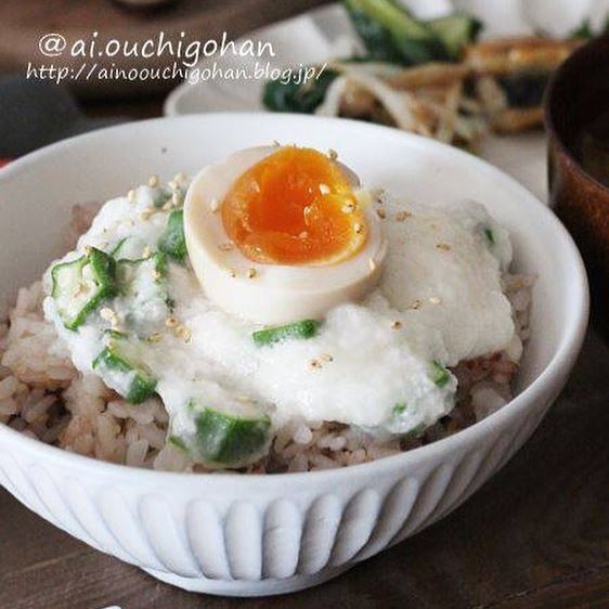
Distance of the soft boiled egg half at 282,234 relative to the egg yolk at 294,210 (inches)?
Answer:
0.3 in
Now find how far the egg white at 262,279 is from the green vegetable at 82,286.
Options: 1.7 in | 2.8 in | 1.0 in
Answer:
1.7 in
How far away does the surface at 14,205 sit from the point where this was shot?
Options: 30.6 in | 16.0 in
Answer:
16.0 in
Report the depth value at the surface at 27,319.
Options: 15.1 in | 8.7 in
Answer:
15.1 in
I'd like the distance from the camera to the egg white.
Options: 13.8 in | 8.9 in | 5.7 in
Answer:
13.8 in
